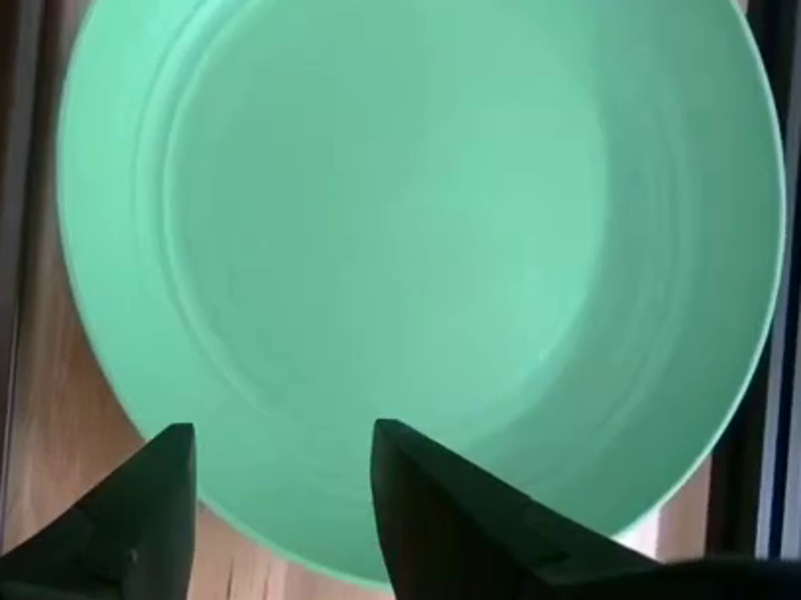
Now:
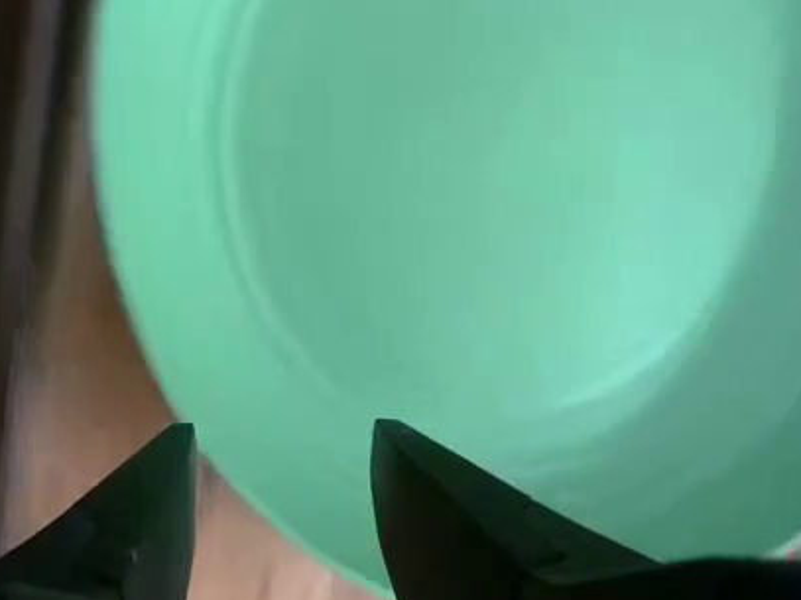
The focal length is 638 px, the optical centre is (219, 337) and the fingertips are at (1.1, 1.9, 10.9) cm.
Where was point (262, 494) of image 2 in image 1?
[222, 500]
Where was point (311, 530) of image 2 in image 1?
[273, 531]
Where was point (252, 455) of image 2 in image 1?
[213, 469]
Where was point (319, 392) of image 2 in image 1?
[262, 413]
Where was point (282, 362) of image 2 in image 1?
[229, 390]
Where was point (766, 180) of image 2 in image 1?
[607, 231]
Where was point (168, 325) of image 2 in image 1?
[132, 361]
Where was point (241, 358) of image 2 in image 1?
[194, 387]
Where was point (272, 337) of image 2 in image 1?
[219, 370]
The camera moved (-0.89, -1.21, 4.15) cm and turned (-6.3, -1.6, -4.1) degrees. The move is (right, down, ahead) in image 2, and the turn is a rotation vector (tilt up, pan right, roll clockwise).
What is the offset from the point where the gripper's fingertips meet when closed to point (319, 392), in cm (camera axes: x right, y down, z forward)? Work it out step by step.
Same point in image 1: (262, 413)
Lens distortion: small
Without the rotation = (262, 413) rotated by (6.3, 1.6, 4.1) degrees = (277, 346)
Disparity in y = 346 − 392 = -46 px
Pixels from centre = 346 − 337 = 9 px
Depth = (focal length × move down − pixels from centre × move ahead) / disparity = (638 × (-1.21) − 9 × 4.15) / (-46) = (-771.98 − 37.35) / (-46) = -809.33 / (-46) = 17.6 cm
Right of the camera = (x − centre x) × depth / focal length = (319 − 219) × 17.6 / 638 = 2.8 cm
Down from the camera = (y − centre y) × depth / focal length = (392 − 337) × 17.6 / 638 = 1.5 cm
From the fingertips = (right, down, depth) − fingertips = (2.8, 1.5, 17.6) − (1.1, 1.9, 10.9) = (1.7, -0.4, 6.7) cm
Between the fingers? no
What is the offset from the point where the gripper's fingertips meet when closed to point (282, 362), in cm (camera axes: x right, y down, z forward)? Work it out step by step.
Same point in image 1: (229, 390)
Lens distortion: small
Without the rotation = (229, 390) rotated by (6.3, 1.6, 4.1) degrees = (245, 321)
Disparity in y = 321 − 362 = -41 px
Pixels from centre = 321 − 337 = -16 px
Depth = (focal length × move down − pixels from centre × move ahead) / disparity = (638 × (-1.21) − (-16) × 4.15) / (-41) = (-771.98 − (-66.4)) / (-41) = -705.58 / (-41) = 17.2 cm
Right of the camera = (x − centre x) × depth / focal length = (282 − 219) × 17.2 / 638 = 1.7 cm
Down from the camera = (y − centre y) × depth / focal length = (362 − 337) × 17.2 / 638 = 0.7 cm
From the fingertips = (right, down, depth) − fingertips = (1.7, 0.7, 17.2) − (1.1, 1.9, 10.9) = (0.6, -1.2, 6.3) cm
Between the fingers? no
